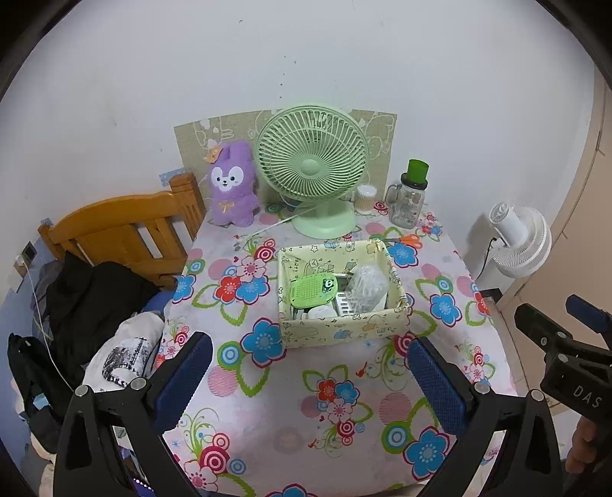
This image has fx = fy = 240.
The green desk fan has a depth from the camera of 37.1 cm.
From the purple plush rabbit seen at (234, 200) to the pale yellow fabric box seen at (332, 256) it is 30.6 cm.
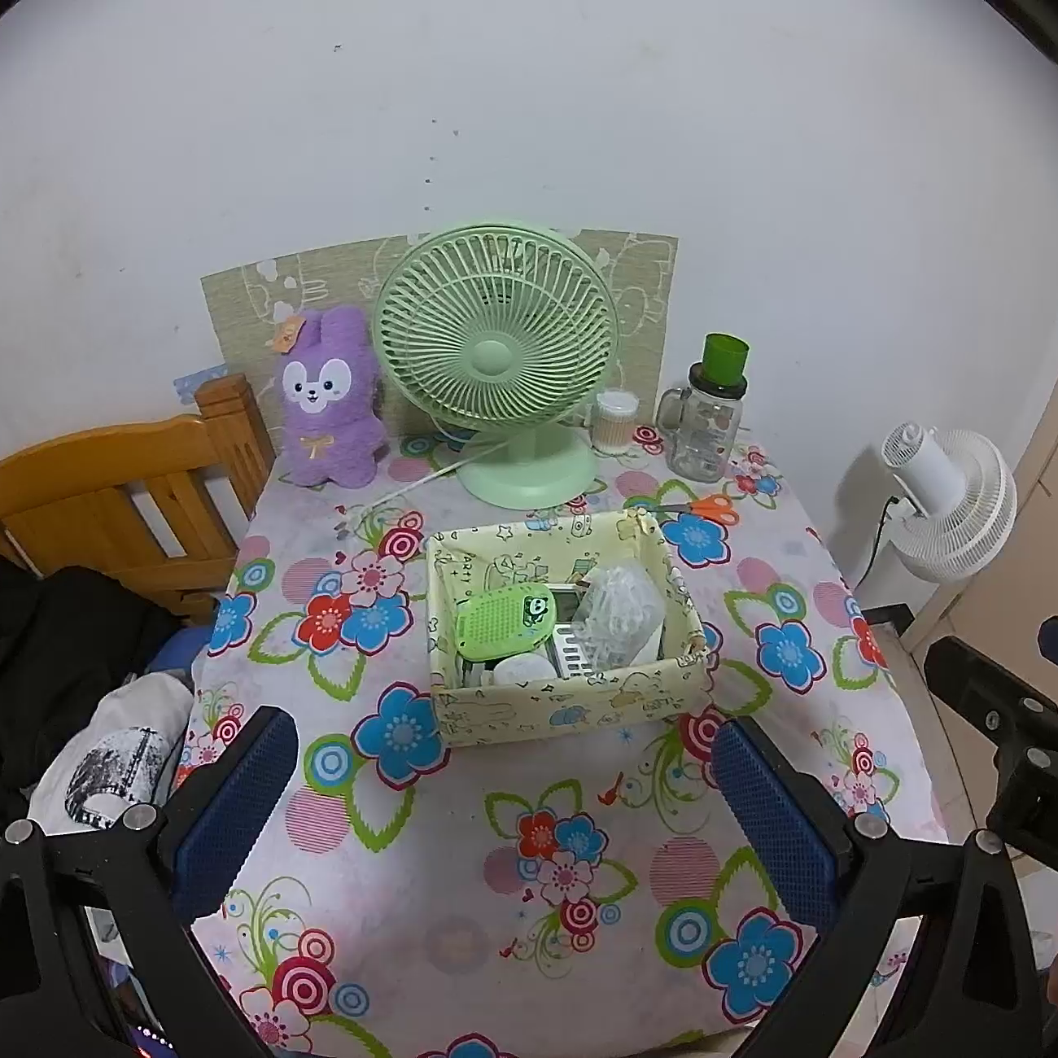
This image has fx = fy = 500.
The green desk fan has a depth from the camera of 36.9 cm.
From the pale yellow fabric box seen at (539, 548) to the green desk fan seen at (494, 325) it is 19.4 cm.
